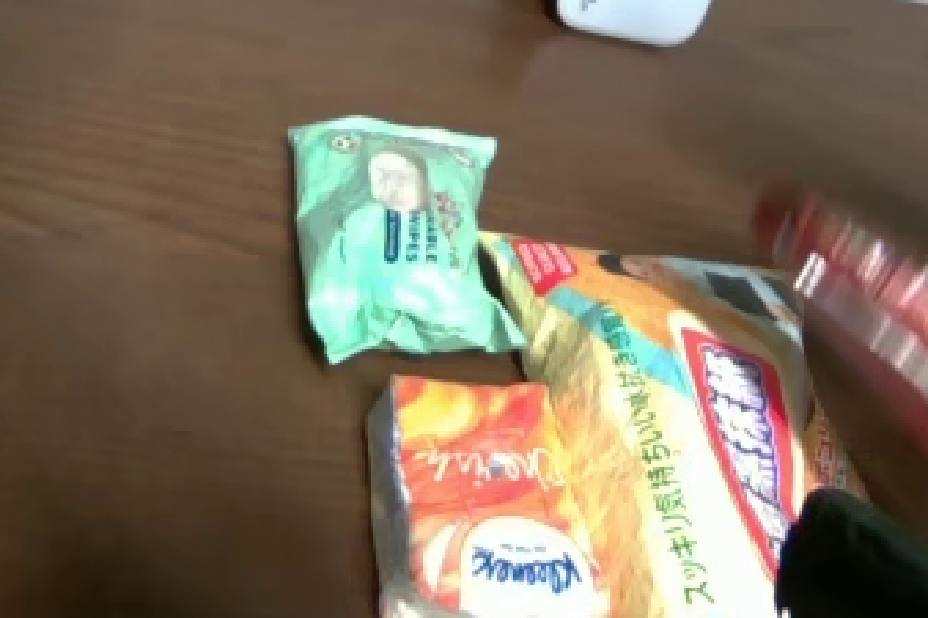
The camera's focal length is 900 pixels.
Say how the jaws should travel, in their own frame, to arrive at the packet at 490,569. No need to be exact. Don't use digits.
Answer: one inch to the right, four inches down, four inches forward
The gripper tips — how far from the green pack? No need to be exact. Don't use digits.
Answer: nine inches
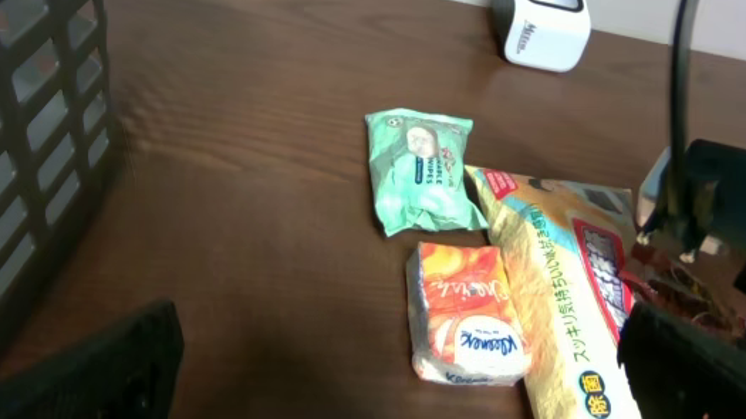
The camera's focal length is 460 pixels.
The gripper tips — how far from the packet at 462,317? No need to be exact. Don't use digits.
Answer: six inches
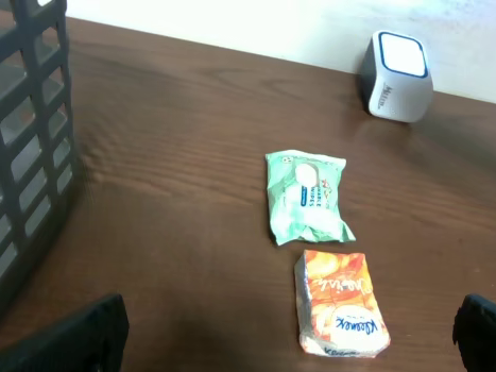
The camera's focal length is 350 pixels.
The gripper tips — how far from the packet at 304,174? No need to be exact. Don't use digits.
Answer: nine inches
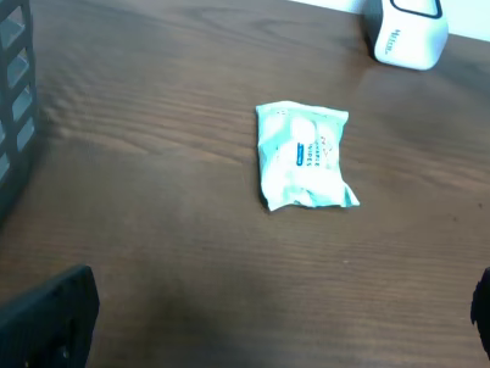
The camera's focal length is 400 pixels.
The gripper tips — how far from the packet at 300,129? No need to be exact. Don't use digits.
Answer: nine inches
